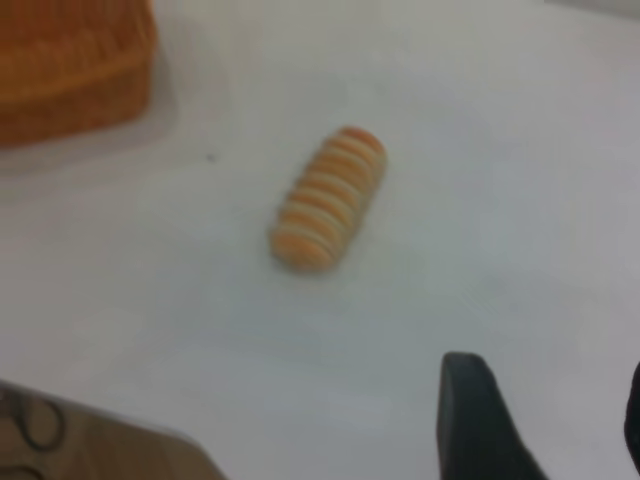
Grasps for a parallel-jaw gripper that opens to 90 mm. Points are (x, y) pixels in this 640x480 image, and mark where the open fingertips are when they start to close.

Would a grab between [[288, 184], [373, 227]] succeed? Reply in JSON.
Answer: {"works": true}

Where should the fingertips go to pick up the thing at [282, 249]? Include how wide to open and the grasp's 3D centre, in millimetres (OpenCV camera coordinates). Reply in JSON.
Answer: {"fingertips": [[286, 187], [375, 221]], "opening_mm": 84, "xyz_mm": [13, -35, 524]}

